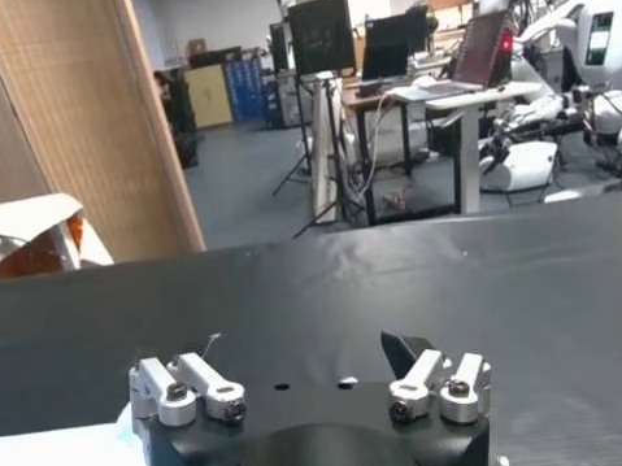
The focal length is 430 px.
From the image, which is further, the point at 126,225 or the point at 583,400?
the point at 126,225

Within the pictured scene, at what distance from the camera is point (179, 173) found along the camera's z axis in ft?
5.057

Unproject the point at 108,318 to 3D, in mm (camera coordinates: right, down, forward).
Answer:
(-249, 105, 506)

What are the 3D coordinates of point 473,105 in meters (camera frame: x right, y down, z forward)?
(0.574, -0.451, 1.563)

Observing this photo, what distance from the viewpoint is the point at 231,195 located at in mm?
3809

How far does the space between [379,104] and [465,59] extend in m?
0.440

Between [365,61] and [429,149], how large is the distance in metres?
1.207

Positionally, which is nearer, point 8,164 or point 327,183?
point 8,164

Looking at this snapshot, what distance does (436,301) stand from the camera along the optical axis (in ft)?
1.439

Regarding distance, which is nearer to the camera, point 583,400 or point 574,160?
point 583,400

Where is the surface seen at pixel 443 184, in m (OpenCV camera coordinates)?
(0.953, -0.345, 3.167)

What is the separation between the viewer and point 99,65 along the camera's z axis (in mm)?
1762

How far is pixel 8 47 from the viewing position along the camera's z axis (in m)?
1.581

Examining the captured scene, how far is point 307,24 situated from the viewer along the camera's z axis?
209.1 cm

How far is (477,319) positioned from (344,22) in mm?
1928

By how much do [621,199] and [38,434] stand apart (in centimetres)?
71.5

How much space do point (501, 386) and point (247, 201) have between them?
335.1 centimetres

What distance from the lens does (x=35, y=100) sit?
167.4 centimetres

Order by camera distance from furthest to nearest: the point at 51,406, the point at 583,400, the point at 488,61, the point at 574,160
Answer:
the point at 574,160 > the point at 488,61 > the point at 51,406 > the point at 583,400

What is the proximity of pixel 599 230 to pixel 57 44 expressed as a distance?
1.933 meters

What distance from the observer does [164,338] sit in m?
0.452

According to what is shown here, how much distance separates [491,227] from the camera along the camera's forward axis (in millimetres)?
566

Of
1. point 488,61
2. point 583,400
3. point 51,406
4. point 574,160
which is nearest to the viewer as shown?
point 583,400
